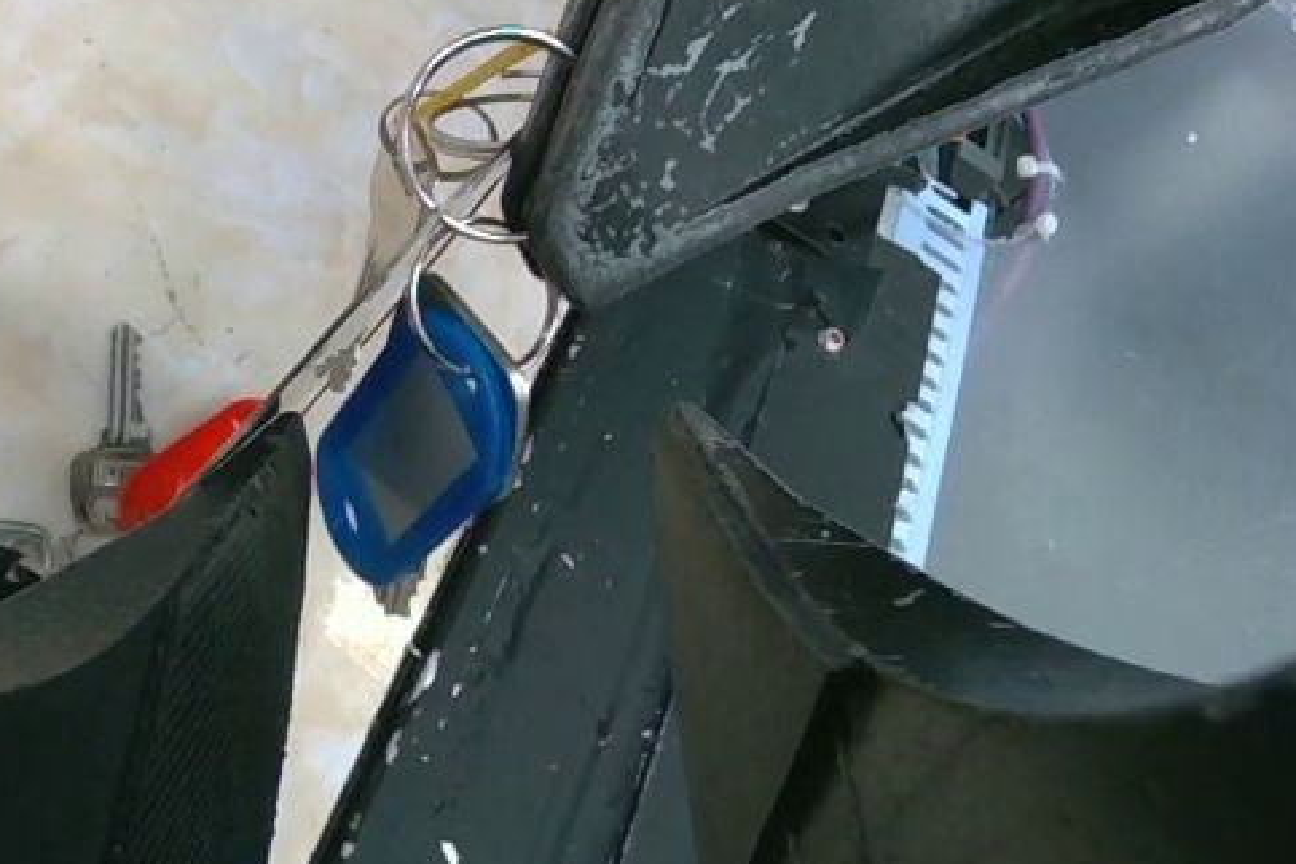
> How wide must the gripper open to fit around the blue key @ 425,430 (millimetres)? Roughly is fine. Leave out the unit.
19
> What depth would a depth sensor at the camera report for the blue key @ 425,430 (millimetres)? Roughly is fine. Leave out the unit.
124
